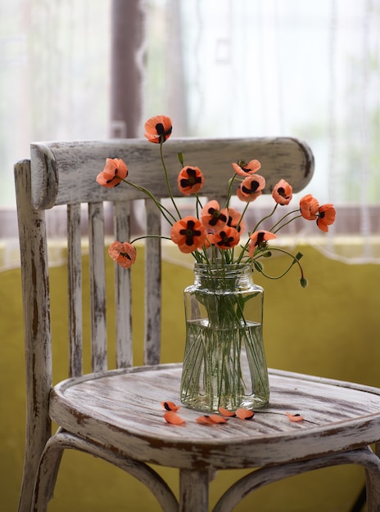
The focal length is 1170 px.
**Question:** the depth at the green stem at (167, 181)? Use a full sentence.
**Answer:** The green stem at (167, 181) sits 139.2 cm from the camera.

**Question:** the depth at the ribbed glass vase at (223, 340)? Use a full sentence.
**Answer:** The ribbed glass vase at (223, 340) sits 136.6 cm from the camera.

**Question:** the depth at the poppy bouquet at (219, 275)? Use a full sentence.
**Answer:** The poppy bouquet at (219, 275) sits 135.5 cm from the camera.

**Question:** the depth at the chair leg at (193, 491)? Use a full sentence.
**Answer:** The chair leg at (193, 491) sits 127.1 cm from the camera.

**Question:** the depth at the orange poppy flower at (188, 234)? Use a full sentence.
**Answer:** The orange poppy flower at (188, 234) sits 126.8 cm from the camera.

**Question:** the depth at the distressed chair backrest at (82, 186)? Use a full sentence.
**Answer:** The distressed chair backrest at (82, 186) sits 156.5 cm from the camera.

